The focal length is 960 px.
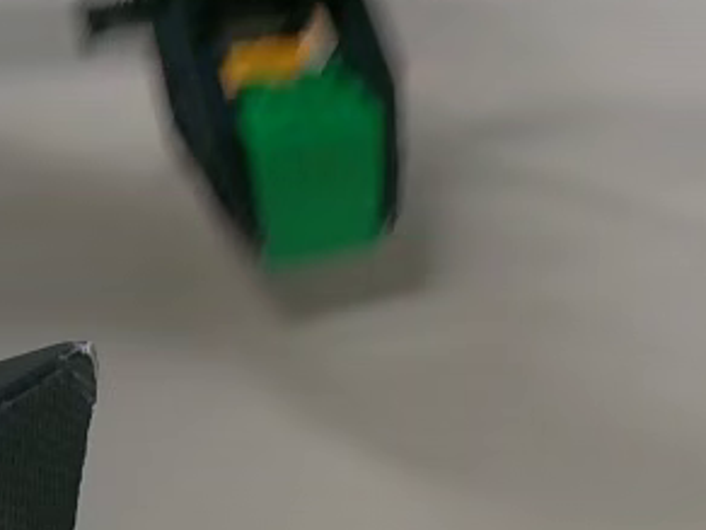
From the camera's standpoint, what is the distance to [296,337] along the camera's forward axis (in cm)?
23.4

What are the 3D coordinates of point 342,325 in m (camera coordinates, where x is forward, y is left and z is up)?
(0.237, 0.003, -0.015)

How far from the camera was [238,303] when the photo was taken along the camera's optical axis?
24.3 cm

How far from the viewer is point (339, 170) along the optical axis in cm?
22.7

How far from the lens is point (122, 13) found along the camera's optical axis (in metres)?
0.24

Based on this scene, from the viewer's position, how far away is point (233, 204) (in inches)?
8.82

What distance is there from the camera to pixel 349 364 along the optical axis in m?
0.23

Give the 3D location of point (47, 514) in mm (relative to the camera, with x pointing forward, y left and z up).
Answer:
(85, 27, -22)

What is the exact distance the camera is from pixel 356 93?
0.749 feet

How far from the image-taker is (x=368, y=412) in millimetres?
218

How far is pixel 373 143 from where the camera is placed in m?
0.23
